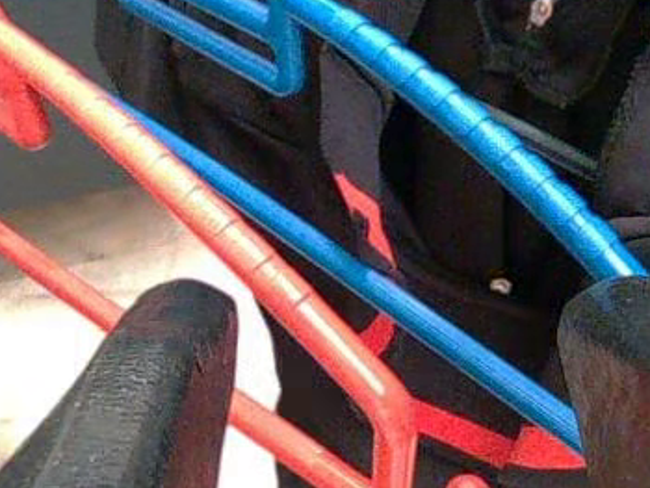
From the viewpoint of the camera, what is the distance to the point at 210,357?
83 millimetres

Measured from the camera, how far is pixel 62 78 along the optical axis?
0.165 m

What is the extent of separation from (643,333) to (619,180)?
12.9 centimetres

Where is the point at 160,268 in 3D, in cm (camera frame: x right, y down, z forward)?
(-21.8, 3.2, 99.6)

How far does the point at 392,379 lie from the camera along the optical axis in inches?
6.21

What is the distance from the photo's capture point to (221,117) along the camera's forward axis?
0.306 meters

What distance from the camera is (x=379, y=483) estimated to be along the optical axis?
16.8cm

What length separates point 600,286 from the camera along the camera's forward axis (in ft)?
0.308

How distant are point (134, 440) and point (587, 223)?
116 mm

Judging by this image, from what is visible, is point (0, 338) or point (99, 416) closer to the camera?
point (99, 416)

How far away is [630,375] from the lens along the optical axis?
0.258 feet

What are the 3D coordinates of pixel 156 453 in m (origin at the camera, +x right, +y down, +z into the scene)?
(-0.014, 0.018, 0.063)

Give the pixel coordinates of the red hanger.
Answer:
(212,216)

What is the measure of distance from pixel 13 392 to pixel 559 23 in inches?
33.78

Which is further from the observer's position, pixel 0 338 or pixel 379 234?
pixel 0 338

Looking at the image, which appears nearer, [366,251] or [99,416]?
[99,416]

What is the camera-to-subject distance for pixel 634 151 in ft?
0.639

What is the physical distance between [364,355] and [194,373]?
0.084m
